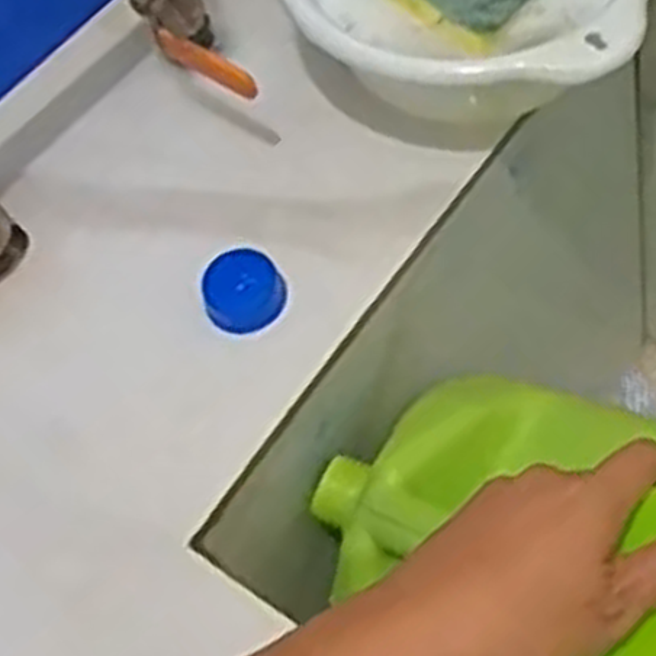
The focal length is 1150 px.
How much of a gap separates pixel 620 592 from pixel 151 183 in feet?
1.156

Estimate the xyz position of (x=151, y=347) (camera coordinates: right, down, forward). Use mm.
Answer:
(-85, 8, 584)

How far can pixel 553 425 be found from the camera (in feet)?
1.866

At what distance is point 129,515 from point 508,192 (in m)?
0.267

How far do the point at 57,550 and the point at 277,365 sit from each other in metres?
0.124

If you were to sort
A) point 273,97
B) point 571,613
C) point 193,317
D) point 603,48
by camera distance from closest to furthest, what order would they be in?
point 571,613 → point 603,48 → point 193,317 → point 273,97

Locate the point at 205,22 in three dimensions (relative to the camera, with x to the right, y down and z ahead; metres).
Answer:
(-0.070, -0.174, 0.650)

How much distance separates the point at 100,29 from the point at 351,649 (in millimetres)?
438

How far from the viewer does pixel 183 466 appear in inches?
21.65

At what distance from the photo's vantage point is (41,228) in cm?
62.6

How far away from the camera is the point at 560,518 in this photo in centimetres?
39.9

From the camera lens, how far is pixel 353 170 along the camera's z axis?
24.33 inches

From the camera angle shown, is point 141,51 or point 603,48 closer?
point 603,48

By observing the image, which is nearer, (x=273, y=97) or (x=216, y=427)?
(x=216, y=427)

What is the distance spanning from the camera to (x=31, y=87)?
0.675 m

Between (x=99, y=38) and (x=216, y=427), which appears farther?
(x=99, y=38)

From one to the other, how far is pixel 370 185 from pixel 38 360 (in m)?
0.187

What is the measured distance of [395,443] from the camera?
566mm

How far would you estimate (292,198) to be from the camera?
620 mm

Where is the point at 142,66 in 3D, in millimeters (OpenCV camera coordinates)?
(-108, -153, 675)

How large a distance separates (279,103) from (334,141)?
0.040 meters

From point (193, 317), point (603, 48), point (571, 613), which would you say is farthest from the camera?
point (193, 317)

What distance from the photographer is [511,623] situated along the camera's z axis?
382mm
